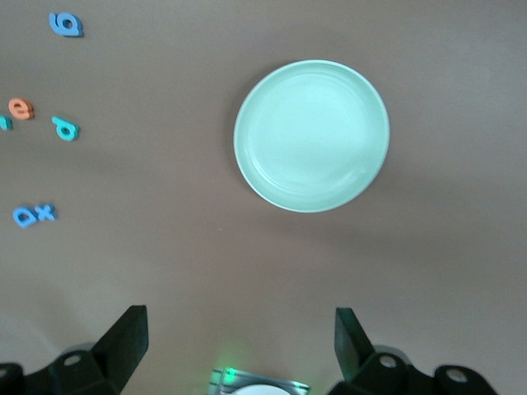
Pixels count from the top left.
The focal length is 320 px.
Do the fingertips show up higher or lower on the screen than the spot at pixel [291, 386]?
Higher.
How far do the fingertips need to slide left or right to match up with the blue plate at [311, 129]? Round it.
Right by 7cm.
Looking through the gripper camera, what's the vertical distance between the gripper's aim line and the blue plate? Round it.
Up by 12cm.
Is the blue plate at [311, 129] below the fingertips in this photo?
No.
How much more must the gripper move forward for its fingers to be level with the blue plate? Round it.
28cm.
